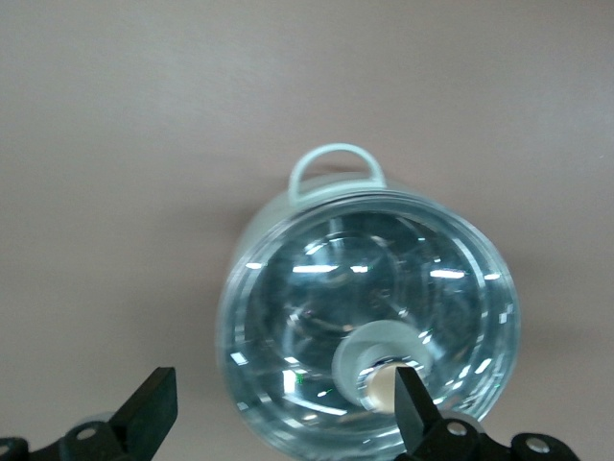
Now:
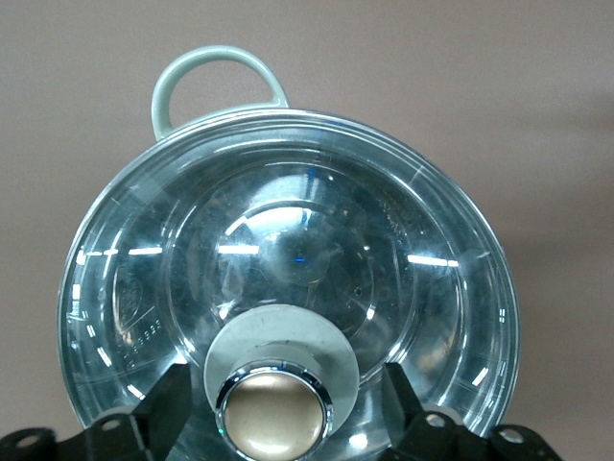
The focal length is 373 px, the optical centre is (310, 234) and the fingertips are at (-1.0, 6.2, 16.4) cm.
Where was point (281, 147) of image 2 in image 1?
[381, 211]
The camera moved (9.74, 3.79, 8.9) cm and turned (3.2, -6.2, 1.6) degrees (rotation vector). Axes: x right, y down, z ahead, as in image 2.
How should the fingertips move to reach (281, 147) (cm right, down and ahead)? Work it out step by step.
Match in image 1: (381, 211)
Lens distortion: small
Corrected for the turn = (381, 211) rotated by (-3.2, 6.2, -1.6) degrees = (423, 229)
Parallax in x = 423 - 281 = 142 px
Pixels from centre = 423 - 310 = 113 px
Depth = (focal length * move right - pixels from centre * move ahead) / parallax = (373 * 9.74 - 113 * 8.9) / 142 = (3633.02 - 1005.7) / 142 = 2627.32 / 142 = 18.5 cm
Right of the camera = (x - centre x) * depth / focal length = (281 - 310) * 18.5 / 373 = -1.4 cm
Down from the camera = (y - centre y) * depth / focal length = (147 - 234) * 18.5 / 373 = -4.3 cm
Offset = (right, down, depth) - fingertips = (-1.4, -4.3, 18.5) - (-1.0, 6.2, 16.4) = (-0.4, -10.5, 2.1) cm
Is that point where the fingertips would close? no
